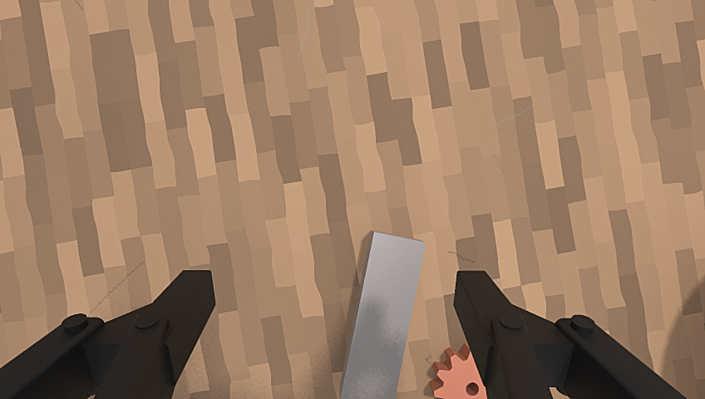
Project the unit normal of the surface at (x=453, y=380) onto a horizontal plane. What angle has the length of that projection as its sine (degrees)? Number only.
0
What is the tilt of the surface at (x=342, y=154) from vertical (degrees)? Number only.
90
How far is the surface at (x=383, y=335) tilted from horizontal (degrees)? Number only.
0
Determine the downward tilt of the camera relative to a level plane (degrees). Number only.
88
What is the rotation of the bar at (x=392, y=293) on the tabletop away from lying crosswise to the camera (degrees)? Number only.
78
